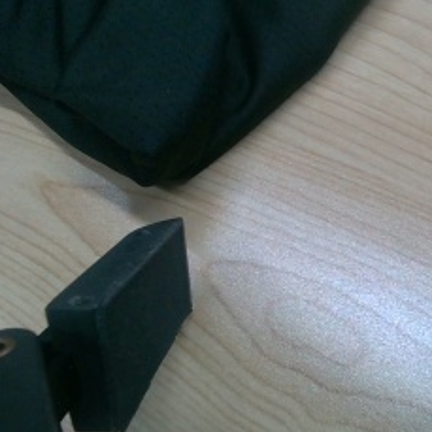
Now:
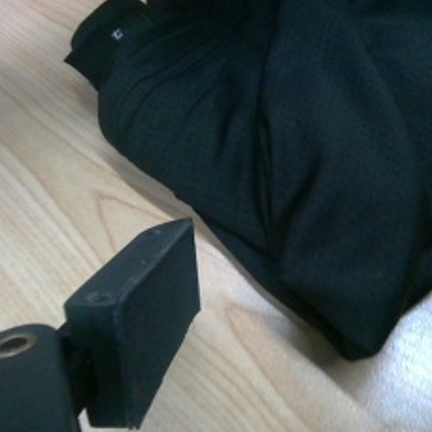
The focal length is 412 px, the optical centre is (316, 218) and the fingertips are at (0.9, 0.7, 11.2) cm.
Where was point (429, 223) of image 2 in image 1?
[235, 63]
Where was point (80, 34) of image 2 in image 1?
out of view
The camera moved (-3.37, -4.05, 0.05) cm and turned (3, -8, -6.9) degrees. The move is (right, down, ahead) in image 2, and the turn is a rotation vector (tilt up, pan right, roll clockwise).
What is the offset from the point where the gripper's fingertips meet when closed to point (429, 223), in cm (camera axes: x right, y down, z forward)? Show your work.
Match in image 1: (235, 63)
Lens distortion: small
With the camera's turn undone = (235, 63) rotated by (-3, 8, 6.9) degrees = (312, 84)
Parallax in y = 84 - 223 = -139 px
Pixels from centre = 84 - 218 = -134 px
Depth = (focal length * move down - pixels from centre * move ahead) / parallax = (412 * (-4.05) - (-134) * 0.05) / (-139) = (-1668.6 - (-6.7)) / (-139) = -1661.9 / (-139) = 12.0 cm
Right of the camera = (x - centre x) * depth / focal length = (429 - 316) * 12.0 / 412 = 3.3 cm
Down from the camera = (y - centre y) * depth / focal length = (223 - 218) * 12.0 / 412 = 0.1 cm
From the fingertips = (right, down, depth) - fingertips = (3.3, 0.1, 12.0) - (0.9, 0.7, 11.2) = (2.4, -0.6, 0.8) cm
Between the fingers? maybe
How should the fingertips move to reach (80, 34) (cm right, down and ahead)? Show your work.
Match in image 1: out of view, so can't triangulate
Estimated depth: about 16.2 cm
Right of the camera = (x - centre x) * depth / focal length = (80 - 316) * 16.2 / 412 = -9.3 cm
Down from the camera = (y - centre y) * depth / focal length = (34 - 218) * 16.2 / 412 = -7.2 cm
From the fingertips = (right, down, depth) - fingertips = (-9.3, -7.2, 16.2) - (0.9, 0.7, 11.2) = (-10.2, -7.9, 5.0) cm
Between the fingers? no
